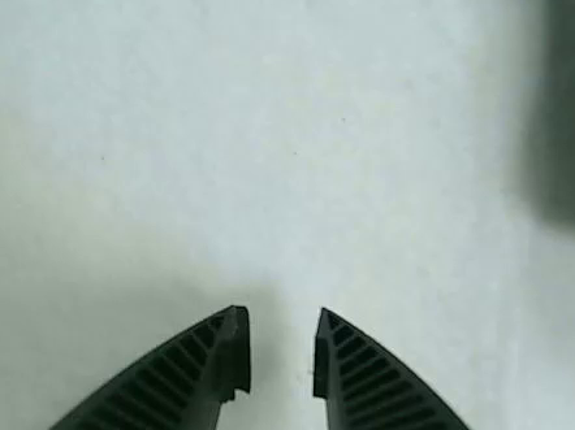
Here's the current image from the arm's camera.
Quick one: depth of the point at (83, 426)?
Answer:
Somewhere near 0.087 metres.
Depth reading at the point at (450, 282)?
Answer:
Approximately 0.139 metres.
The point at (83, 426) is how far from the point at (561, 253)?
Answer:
Roughly 0.114 metres.
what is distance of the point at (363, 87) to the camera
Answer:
The depth is 0.143 metres.
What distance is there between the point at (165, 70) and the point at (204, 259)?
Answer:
They're about 0.045 metres apart.
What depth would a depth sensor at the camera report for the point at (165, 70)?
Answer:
Approximately 0.139 metres.
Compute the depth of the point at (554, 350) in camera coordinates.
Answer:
Maybe 0.139 metres.
